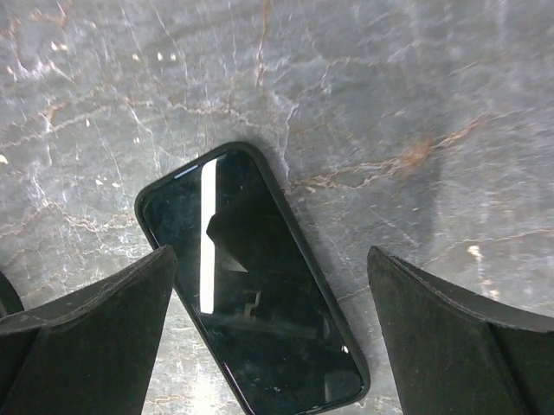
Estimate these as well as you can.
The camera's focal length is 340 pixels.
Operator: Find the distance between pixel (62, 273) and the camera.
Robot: 20.7cm
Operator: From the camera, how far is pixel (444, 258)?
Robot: 16.8cm
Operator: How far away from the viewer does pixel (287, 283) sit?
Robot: 17.6cm
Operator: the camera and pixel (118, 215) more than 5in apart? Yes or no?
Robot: yes
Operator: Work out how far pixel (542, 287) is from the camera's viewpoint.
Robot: 16.3cm
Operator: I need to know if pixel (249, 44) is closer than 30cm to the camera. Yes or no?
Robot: yes
